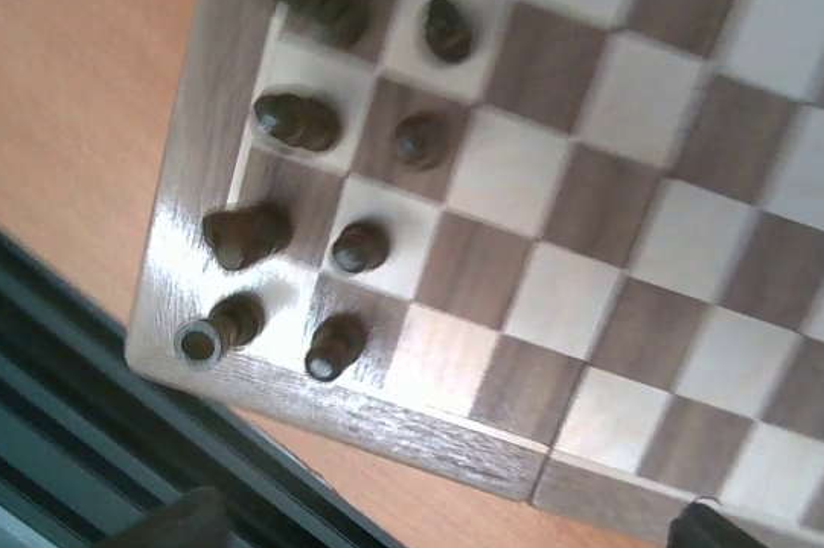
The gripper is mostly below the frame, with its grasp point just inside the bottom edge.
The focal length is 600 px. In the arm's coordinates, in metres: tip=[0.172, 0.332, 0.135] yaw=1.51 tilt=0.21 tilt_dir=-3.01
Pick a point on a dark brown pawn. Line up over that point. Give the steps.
Dark brown pawn: at (340, 337)
Spot straight below the gripper: (468, 355)
Offset right in the image ≈ -0.039 m
Offset up in the image ≈ 0.008 m
Image right, in the arm's axes = (cos(yaw), sin(yaw)) = (cos(1.51), sin(1.51)) = (0.061, 0.998)
Image up, in the arm's axes = (-sin(yaw), cos(yaw)) = (-0.998, 0.061)
Move = offset right · image right + offset up · image up = -0.039 · (0.061, 0.998) + 0.008 · (-0.998, 0.061) = (-0.010, -0.038) m
New position = tip + move = (0.172, 0.332) + (-0.010, -0.038) = (0.162, 0.294) m
Distance to move = √((-0.010)² + (-0.038)²) = 0.039 m
Lined up before moving (within 0.02 m)? 0.039 ≥ 0.02, so no
